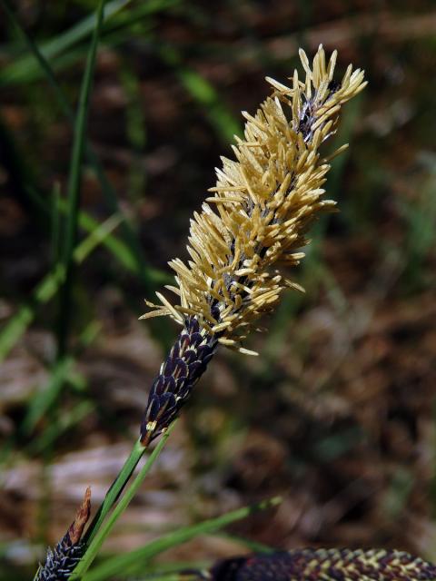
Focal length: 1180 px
Where along the depth axis is the inflorescence located at x=250, y=229, counting from the camera (cm)? Roughly is fine.
=> Approx. 8 cm.
Point x=191, y=301 — depth (cm)? Roughly is fine.
=> Approx. 8 cm.
What distance separates point x=193, y=370 from the camera (cm)? Roughly is fine.
=> Approx. 8 cm.
the depth at point x=276, y=282 (cm)? Roughly is fine.
=> Approx. 8 cm.
